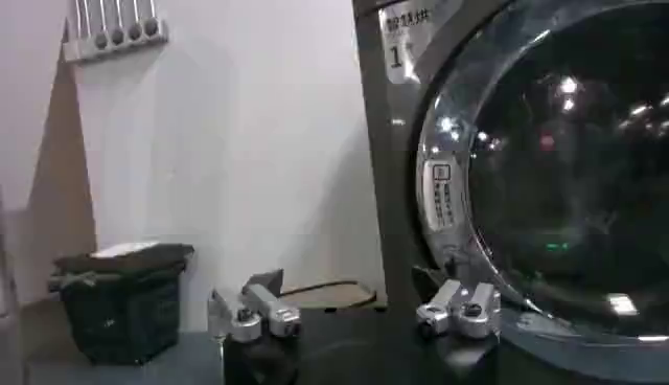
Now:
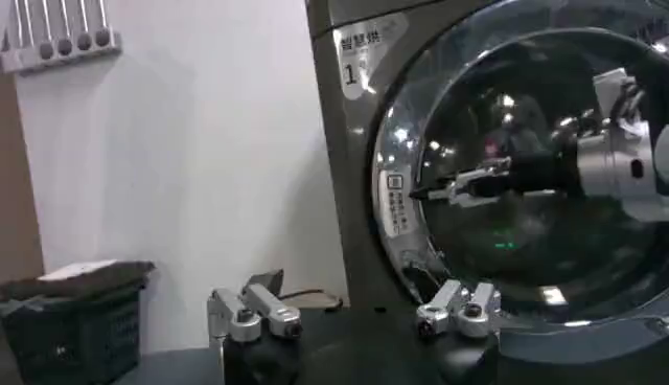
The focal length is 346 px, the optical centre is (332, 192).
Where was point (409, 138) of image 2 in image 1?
[458, 126]
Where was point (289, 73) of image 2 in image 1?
[329, 61]
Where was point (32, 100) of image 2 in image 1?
[89, 89]
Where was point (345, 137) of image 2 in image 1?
[388, 124]
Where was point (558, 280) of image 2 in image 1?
[626, 288]
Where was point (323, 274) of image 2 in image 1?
[359, 266]
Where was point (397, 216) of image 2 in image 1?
[442, 208]
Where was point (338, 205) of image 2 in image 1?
[377, 196]
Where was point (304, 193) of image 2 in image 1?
[341, 183]
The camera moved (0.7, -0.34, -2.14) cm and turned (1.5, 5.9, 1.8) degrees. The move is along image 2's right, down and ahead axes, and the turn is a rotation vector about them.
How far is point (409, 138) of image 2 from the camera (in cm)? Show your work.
Match in image 1: (458, 126)
Lens distortion: small
Without the rotation = (458, 126) rotated by (-1.5, -5.9, -1.8) degrees = (417, 134)
Shift in x = 417 - 409 = 8 px, too small to triangulate
Estimated depth ≈ 52.0 cm
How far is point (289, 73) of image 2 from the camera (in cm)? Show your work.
Match in image 1: (329, 61)
Lens distortion: small
Without the rotation = (329, 61) rotated by (-1.5, -5.9, -1.8) degrees = (289, 71)
Shift in y = 71 - 73 = -2 px, too small to triangulate
Estimated depth ≈ 135.7 cm
